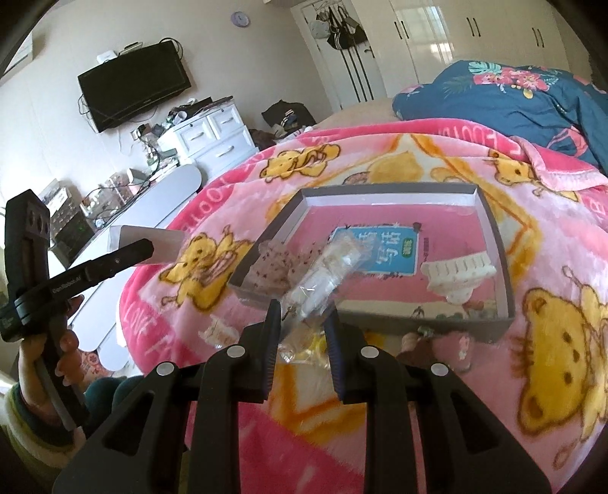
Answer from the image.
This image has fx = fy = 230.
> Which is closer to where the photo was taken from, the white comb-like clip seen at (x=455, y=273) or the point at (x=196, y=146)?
the white comb-like clip seen at (x=455, y=273)
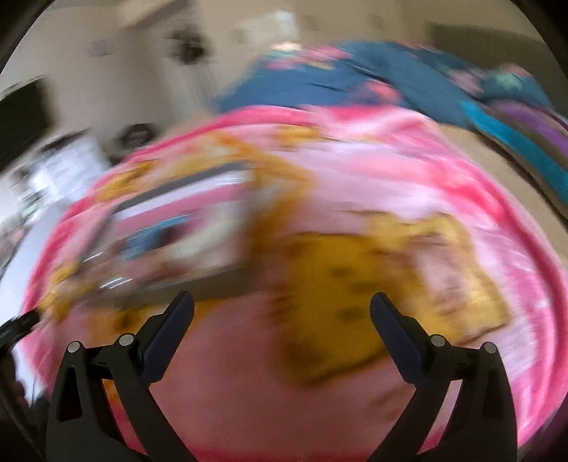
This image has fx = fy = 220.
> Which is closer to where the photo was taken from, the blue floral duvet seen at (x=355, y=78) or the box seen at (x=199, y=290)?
the box
